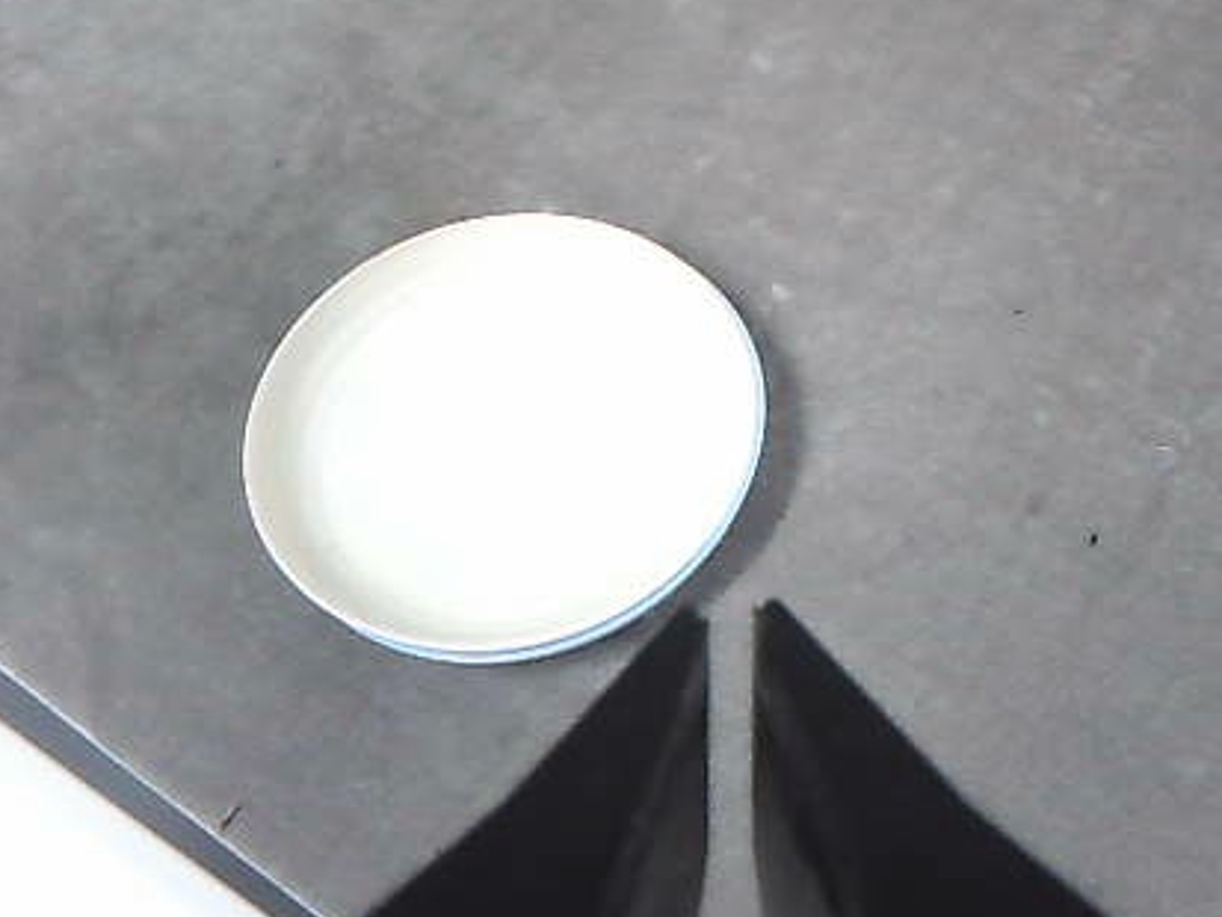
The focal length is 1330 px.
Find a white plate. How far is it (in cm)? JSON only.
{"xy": [507, 424], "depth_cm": 54.4}
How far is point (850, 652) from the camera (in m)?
0.480
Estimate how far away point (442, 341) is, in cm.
57.2
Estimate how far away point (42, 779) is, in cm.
49.7
